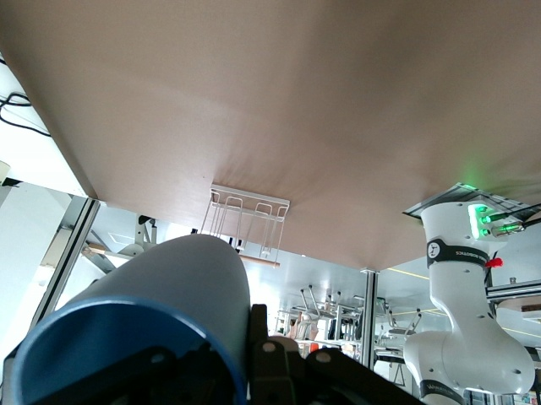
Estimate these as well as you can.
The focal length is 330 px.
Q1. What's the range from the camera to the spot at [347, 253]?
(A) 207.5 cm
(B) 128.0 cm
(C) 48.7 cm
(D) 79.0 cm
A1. B

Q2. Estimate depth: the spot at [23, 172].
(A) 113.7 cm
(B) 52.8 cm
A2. A

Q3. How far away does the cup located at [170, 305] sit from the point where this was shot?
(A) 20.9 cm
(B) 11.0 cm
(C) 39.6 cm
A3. B

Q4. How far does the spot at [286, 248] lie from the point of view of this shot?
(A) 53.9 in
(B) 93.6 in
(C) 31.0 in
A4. A

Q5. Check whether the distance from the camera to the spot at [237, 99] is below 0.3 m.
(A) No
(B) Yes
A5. A

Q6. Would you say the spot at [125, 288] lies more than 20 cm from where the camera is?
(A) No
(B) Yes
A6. A

